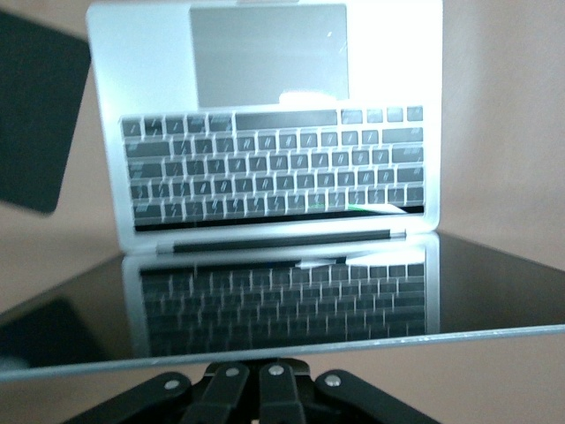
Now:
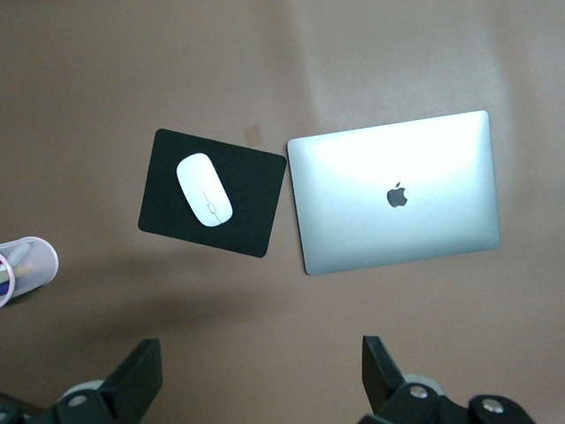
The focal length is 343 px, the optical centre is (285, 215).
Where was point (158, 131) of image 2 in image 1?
out of view
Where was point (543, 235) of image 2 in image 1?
[505, 215]
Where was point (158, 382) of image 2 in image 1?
on the gripper
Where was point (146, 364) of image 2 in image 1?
on the gripper
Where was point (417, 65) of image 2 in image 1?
out of view
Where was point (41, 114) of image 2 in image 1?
out of view
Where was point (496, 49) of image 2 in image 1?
out of view
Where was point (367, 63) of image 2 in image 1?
out of view
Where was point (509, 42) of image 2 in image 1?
out of view
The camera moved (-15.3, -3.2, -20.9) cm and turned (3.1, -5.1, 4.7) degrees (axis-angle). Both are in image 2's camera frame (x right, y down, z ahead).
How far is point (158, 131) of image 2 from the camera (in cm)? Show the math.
Same point in image 1: out of view, so can't triangulate
Depth by eye ≈ 52.1 cm
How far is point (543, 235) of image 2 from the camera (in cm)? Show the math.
Same point in image 1: (505, 215)
Lens distortion: small
Without the rotation = (505, 215) rotated by (-3.1, 5.1, -4.7) degrees = (551, 214)
Parallax in y = 214 - 235 = -21 px
Pixels from centre = 214 - 215 = -1 px
Depth = (focal length · move down - pixels from centre · move ahead) / parallax = (343 · (-3.2) - (-1) · (-20.9)) / (-21) = (-1097.6 - 20.9) / (-21) = -1118.5 / (-21) = 53.3 cm
